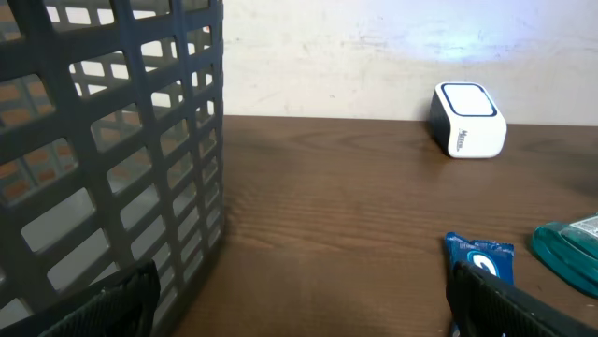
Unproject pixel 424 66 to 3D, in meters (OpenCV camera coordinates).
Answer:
(0.226, -0.186, 0.552)

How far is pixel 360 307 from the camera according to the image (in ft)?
0.865

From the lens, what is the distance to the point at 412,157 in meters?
0.484

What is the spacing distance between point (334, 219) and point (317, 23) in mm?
353

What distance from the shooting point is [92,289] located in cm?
7.3

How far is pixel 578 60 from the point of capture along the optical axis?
20.84 inches

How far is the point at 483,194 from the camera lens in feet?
1.325

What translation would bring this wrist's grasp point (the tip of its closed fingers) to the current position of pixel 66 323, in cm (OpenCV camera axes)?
(-4.8, -0.2, -3.3)

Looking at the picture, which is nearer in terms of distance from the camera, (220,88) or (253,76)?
(220,88)

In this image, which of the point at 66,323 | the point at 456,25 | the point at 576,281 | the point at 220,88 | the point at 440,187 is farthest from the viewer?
the point at 456,25

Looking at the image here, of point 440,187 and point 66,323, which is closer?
point 66,323

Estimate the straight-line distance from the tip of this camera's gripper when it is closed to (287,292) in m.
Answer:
0.196

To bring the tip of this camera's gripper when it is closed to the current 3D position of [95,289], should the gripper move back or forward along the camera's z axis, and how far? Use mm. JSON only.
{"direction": "back", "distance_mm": 22}

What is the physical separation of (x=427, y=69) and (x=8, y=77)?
586mm

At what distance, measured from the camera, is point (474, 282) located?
0.267ft

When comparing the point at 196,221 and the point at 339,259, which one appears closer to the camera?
the point at 196,221

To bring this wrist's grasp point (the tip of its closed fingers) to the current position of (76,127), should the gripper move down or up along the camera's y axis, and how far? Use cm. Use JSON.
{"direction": "up", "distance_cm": 4.9}

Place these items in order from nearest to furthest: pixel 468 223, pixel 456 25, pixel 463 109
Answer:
pixel 468 223
pixel 463 109
pixel 456 25

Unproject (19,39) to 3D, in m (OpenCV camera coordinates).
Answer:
(-0.083, -0.038, 0.088)

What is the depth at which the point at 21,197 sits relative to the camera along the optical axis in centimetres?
9.9

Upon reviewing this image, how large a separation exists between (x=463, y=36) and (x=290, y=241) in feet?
1.535

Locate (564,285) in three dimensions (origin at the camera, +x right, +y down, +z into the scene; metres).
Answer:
(0.250, 0.110, 0.285)

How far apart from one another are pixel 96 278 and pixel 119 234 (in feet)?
0.073

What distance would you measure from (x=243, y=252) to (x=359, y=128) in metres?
0.350

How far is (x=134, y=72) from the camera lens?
13.2 cm

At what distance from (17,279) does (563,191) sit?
0.548 meters

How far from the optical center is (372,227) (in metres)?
0.350
